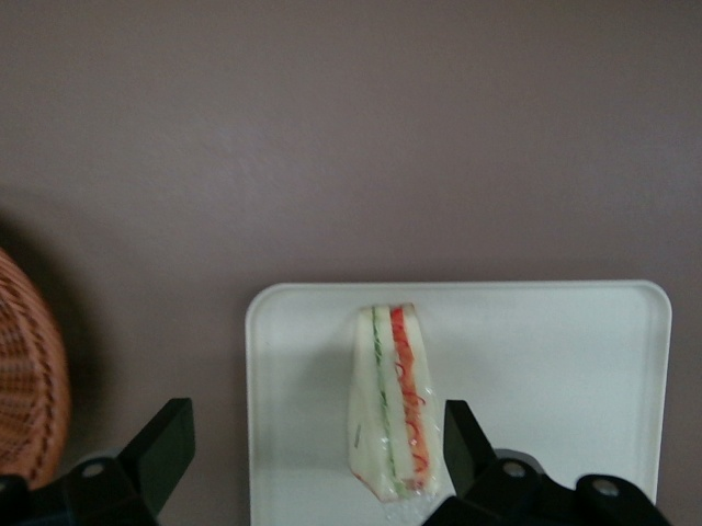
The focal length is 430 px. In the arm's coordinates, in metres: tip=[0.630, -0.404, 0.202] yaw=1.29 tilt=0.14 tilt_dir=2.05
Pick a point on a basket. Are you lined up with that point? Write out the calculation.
Basket: at (33, 459)
Spot straight below the gripper: (315, 314)
Gap right in the image ≈ -0.200 m
Gap up in the image ≈ -0.089 m
Image right, in the arm's axes = (cos(yaw), sin(yaw)) = (cos(1.29), sin(1.29)) = (0.277, 0.961)
Image up, in the arm's axes = (-sin(yaw), cos(yaw)) = (-0.961, 0.277)
Move = gap right × image right + gap up × image up = -0.200 × (0.277, 0.961) + (-0.089) × (-0.961, 0.277) = (0.030, -0.217) m
New position = tip + move = (0.630, -0.404) + (0.030, -0.217) = (0.660, -0.621) m
Length of the move = √(0.030² + (-0.217)²) = 0.219 m
Lined up (within 0.02 m)? 0.219 ≥ 0.02, so no
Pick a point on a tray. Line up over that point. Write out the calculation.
Tray: at (556, 364)
Spot straight below the gripper: (315, 314)
Gap right in the image ≈ 0.216 m
Gap up in the image ≈ -0.053 m
Image right, in the arm's axes = (cos(yaw), sin(yaw)) = (cos(1.29), sin(1.29)) = (0.277, 0.961)
Image up, in the arm's axes = (-sin(yaw), cos(yaw)) = (-0.961, 0.277)
Move = gap right × image right + gap up × image up = 0.216 × (0.277, 0.961) + (-0.053) × (-0.961, 0.277) = (0.111, 0.193) m
New position = tip + move = (0.630, -0.404) + (0.111, 0.193) = (0.741, -0.211) m
Length of the move = √(0.111² + 0.193²) = 0.223 m
Lined up already (within 0.02 m)? 0.223 ≥ 0.02, so no
